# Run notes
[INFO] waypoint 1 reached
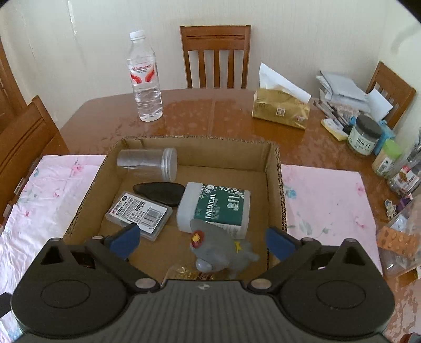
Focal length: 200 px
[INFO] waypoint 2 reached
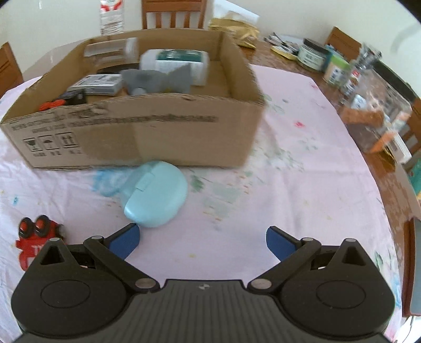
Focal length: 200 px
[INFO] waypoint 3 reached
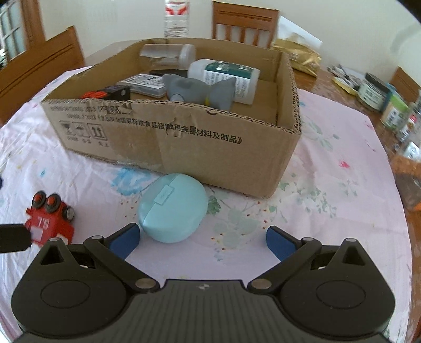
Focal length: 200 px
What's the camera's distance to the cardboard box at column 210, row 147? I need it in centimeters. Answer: Roughly 13.2 cm
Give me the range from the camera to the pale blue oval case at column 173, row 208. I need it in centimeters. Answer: Roughly 13.8 cm
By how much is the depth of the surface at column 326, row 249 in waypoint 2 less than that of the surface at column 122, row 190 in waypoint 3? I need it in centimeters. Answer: 9.2 cm
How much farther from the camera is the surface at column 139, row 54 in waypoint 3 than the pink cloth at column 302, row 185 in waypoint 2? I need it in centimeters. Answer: 8.6 cm
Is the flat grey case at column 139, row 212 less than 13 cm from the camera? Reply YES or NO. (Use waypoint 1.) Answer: NO
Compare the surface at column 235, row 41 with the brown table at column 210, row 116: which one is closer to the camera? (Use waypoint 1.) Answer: The brown table at column 210, row 116
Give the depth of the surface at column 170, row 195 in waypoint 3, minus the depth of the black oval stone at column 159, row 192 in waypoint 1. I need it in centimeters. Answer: -13.7 cm
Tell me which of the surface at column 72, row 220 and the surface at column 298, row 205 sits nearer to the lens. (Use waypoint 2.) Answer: The surface at column 72, row 220
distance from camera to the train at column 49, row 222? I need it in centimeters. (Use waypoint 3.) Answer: Roughly 11.7 cm
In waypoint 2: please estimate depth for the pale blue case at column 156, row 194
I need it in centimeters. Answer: Roughly 14.2 cm
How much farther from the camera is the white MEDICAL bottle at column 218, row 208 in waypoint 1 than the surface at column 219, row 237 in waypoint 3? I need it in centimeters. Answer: 7.3 cm
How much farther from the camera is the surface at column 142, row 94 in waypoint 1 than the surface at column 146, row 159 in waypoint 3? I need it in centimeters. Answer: 22.3 cm
